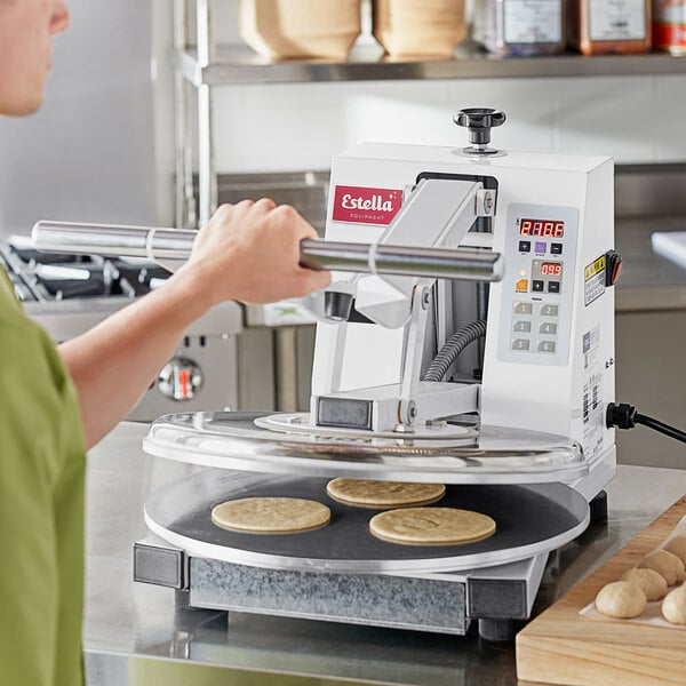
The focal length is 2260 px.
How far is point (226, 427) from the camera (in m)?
2.39
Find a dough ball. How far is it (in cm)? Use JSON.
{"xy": [621, 600], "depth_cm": 221.5}
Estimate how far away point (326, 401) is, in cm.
235.5
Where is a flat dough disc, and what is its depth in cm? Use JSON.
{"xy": [431, 526], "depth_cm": 232.1}
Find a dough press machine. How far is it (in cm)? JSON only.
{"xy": [408, 392], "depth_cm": 235.7}
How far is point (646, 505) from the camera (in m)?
2.69
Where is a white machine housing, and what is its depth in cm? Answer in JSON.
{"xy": [520, 308], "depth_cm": 248.9}
